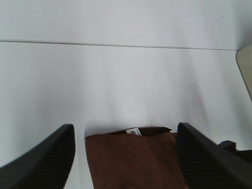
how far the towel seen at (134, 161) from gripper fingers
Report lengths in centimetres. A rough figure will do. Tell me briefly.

My estimate: 20 cm.

